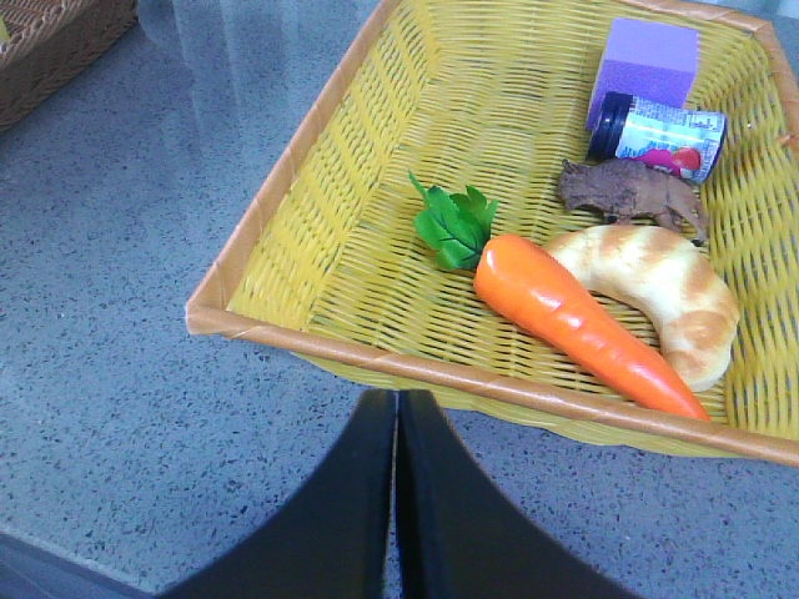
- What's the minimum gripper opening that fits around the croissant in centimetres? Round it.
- around 5 cm
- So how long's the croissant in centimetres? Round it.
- around 9 cm
